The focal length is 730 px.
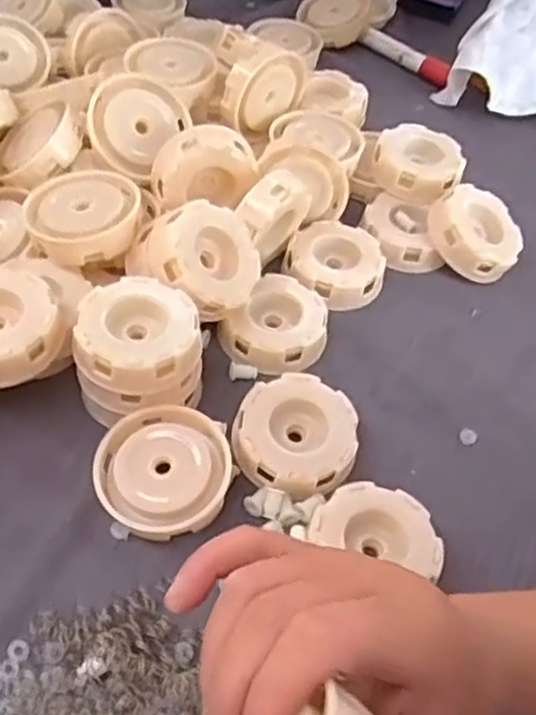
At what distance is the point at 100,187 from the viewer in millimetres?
430

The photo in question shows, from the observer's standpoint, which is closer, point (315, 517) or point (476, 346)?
point (315, 517)

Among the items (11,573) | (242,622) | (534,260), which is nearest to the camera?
(242,622)

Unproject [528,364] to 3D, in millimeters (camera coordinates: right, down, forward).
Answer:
(165, 5, 468)

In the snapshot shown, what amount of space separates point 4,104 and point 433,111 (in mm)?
359

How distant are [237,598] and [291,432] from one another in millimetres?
188

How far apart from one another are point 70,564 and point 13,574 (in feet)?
0.088

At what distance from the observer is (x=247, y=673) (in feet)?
0.665

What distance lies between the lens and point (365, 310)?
1.585ft

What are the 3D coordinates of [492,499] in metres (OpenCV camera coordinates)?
(0.121, 0.077, 0.398)

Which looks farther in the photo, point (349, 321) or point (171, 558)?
point (349, 321)

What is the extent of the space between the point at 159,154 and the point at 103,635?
0.926 feet

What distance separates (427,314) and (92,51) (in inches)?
12.94

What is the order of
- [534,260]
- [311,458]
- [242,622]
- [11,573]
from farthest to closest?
[534,260] → [311,458] → [11,573] → [242,622]

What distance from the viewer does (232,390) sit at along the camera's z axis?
0.426 metres

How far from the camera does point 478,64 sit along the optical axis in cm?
55.9

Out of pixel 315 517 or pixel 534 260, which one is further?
pixel 534 260

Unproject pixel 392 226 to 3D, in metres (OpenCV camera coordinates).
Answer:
(0.084, -0.088, 0.501)

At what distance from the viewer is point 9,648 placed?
0.318 meters

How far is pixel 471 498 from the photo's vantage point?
1.302ft

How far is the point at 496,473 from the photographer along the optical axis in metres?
0.407

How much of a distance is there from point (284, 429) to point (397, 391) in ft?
0.284

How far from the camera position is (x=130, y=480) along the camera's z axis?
355 mm
